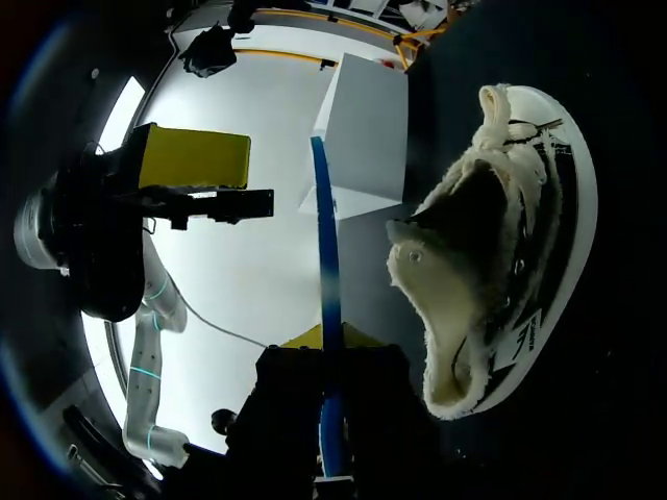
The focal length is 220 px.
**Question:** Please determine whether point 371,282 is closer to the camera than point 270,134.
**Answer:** yes

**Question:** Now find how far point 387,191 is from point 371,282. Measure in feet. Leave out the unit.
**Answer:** 0.6

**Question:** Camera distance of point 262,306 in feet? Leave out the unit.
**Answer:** 4.8

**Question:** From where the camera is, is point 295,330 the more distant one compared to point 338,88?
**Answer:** yes

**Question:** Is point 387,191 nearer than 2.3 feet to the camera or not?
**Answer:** yes

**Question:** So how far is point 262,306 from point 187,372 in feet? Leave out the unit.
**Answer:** 3.0

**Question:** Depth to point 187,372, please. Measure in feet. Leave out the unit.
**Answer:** 4.2

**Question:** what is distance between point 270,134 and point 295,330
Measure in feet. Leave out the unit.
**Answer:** 4.7

